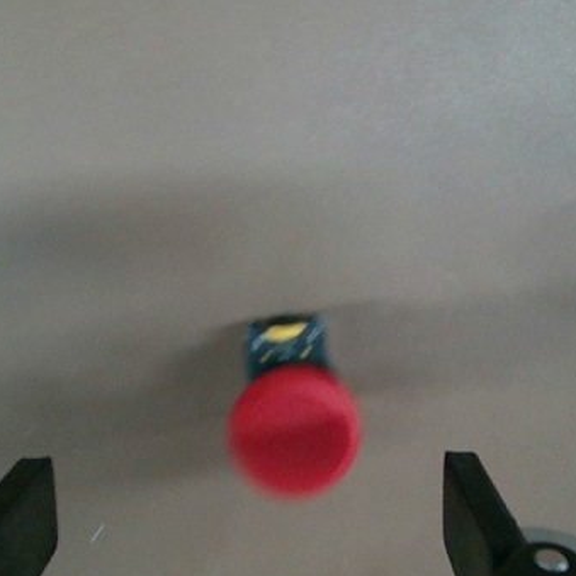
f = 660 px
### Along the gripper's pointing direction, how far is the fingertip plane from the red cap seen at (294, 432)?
0.031 m

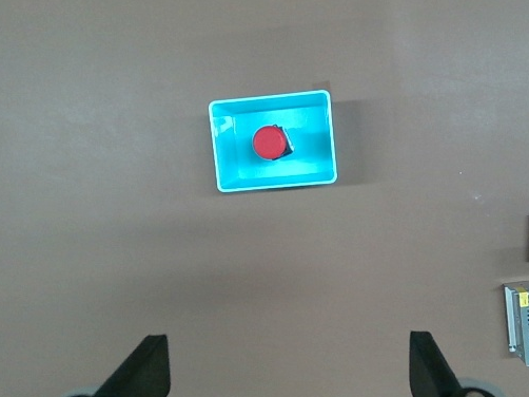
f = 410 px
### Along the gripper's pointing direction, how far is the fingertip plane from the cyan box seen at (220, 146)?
0.357 m

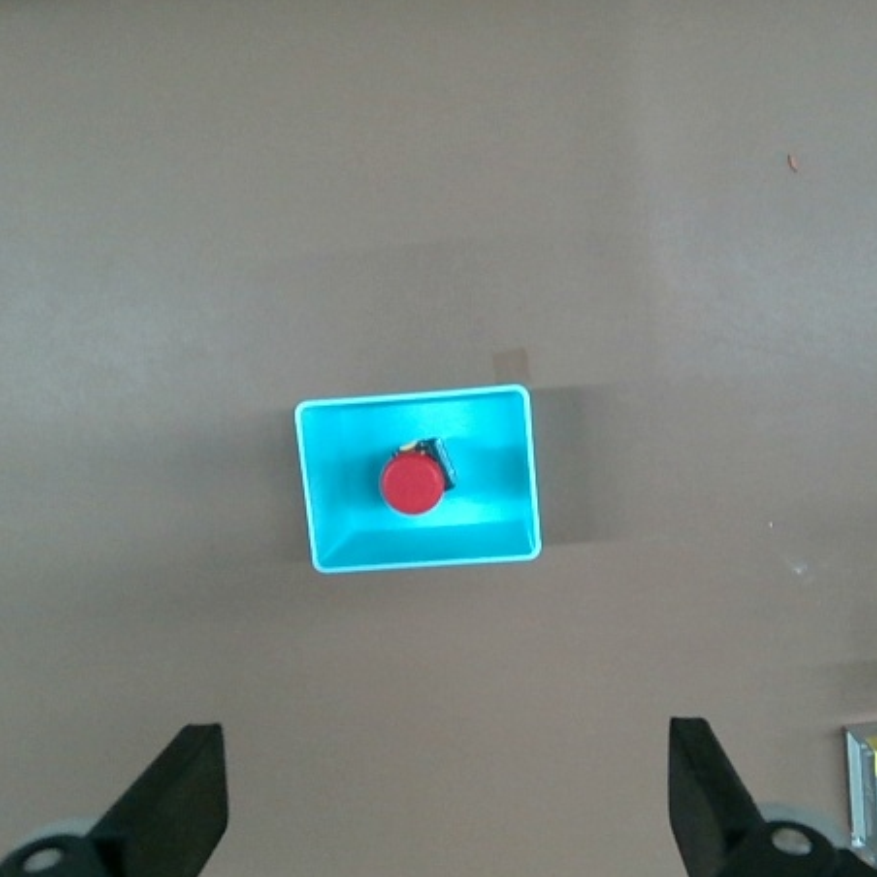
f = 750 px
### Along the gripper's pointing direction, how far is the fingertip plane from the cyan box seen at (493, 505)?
0.378 m

